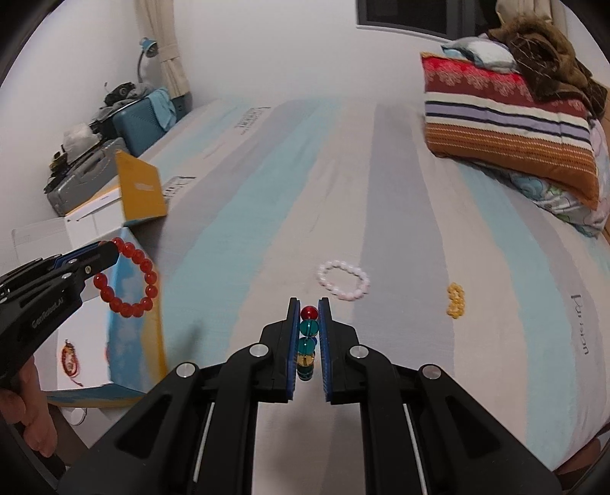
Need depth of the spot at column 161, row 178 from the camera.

0.624m

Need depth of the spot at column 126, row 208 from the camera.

0.273m

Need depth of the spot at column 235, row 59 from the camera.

0.882m

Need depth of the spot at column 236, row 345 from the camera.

0.276m

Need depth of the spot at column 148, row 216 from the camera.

0.361m

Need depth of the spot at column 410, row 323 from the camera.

0.286m

